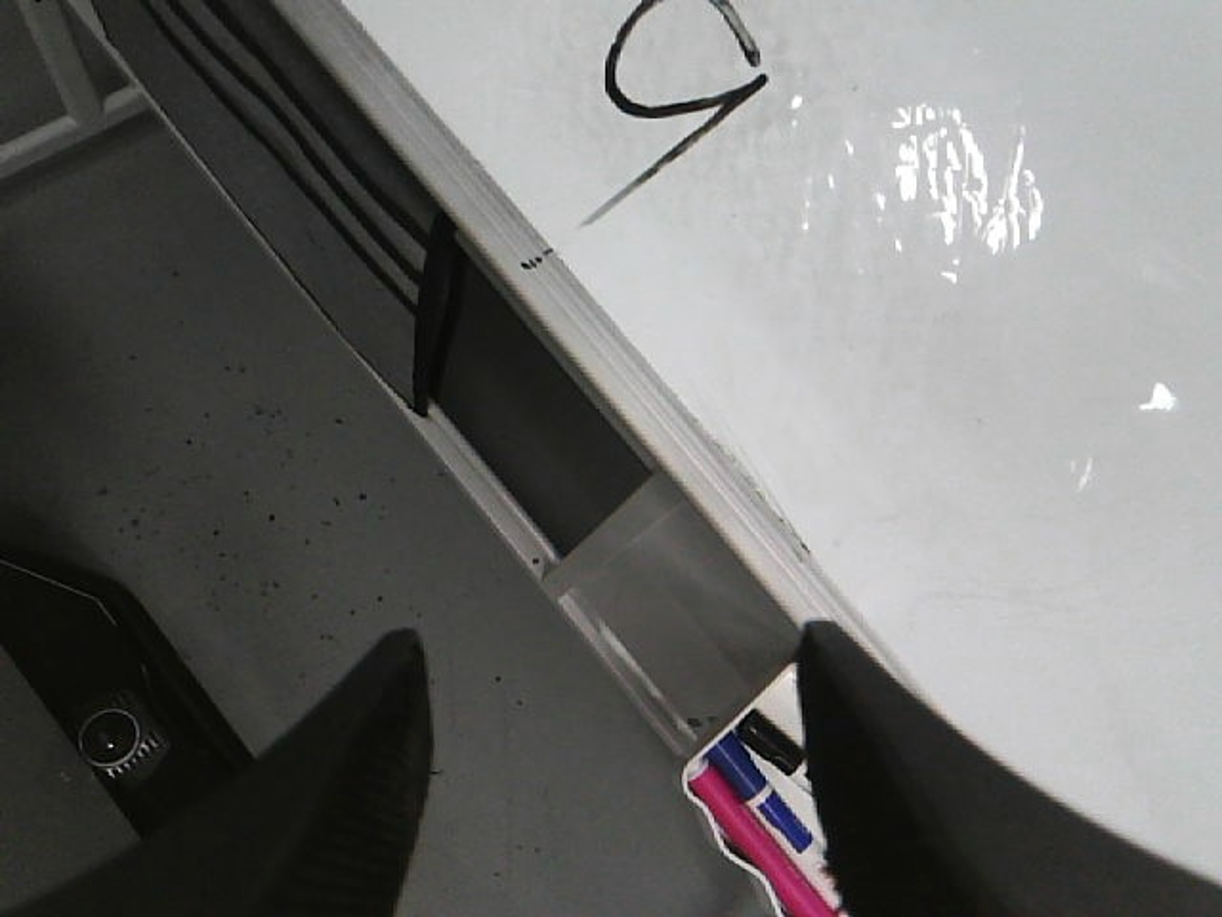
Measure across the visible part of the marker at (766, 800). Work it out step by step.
True span ≈ 6.2 cm
Edges: (718, 743), (806, 847)
Span in pixels = √((806 - 718)² + (847 - 743)²) = 136 px
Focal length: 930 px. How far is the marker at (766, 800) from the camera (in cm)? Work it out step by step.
Distance from the camera = focal length × true span / span in pixels = 930 × 6.2 / 136 = 42.4 cm
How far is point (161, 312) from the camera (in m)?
1.132
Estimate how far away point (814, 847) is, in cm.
43.2
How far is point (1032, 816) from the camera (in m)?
0.072
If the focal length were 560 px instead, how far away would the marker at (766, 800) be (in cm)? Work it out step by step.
Distance from the camera = focal length × true span / span in pixels = 560 × 6.2 / 136 = 25.5 cm
